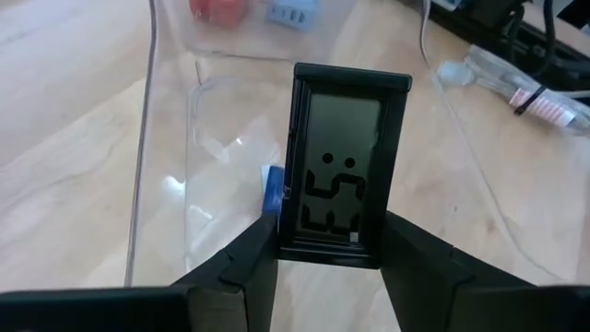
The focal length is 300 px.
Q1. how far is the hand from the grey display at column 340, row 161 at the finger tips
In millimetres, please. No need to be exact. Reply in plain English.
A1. Close to 25 millimeters.

